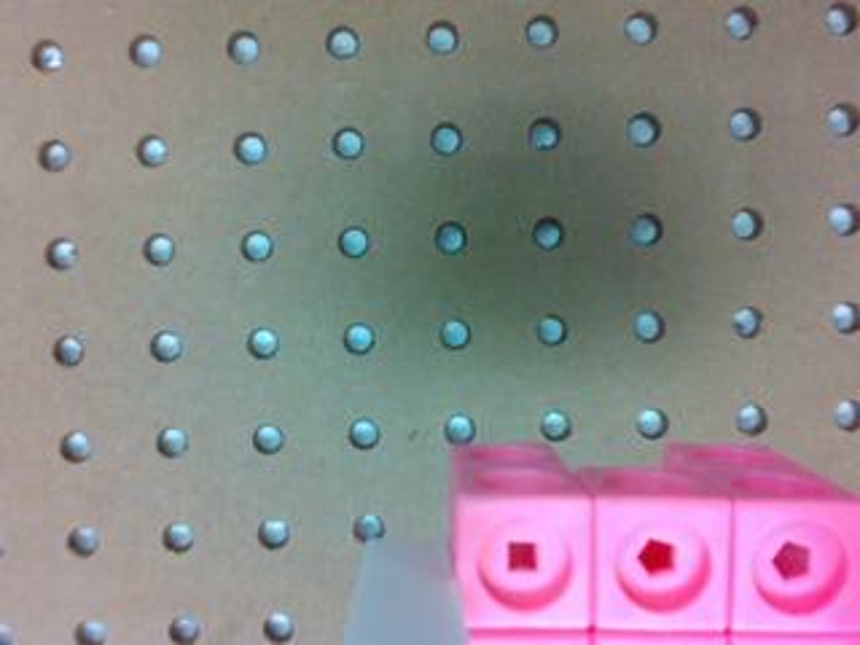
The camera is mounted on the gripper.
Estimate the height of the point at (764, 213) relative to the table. Around 0.0 cm
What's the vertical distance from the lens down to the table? Around 21.5 cm
